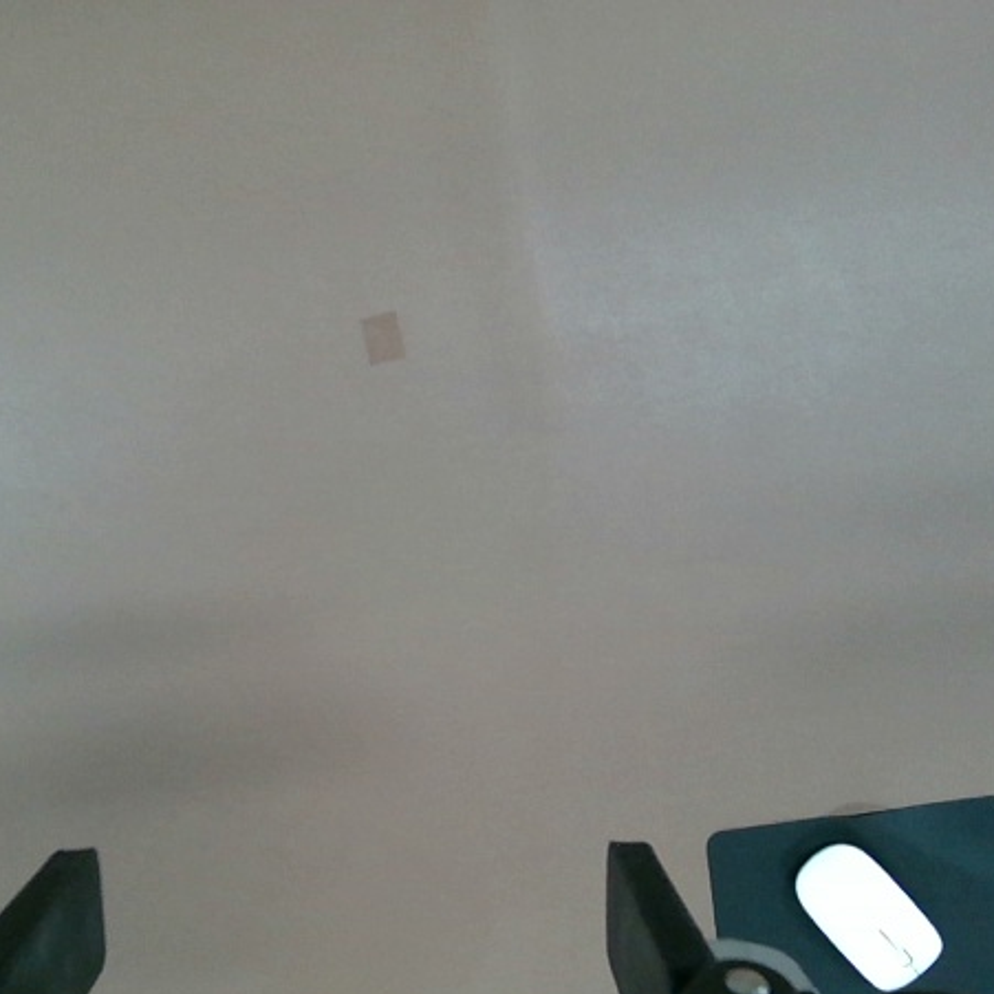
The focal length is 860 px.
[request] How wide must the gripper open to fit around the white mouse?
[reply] 5.7 centimetres
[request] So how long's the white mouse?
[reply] 10.8 centimetres
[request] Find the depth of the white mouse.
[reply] 56.1 centimetres
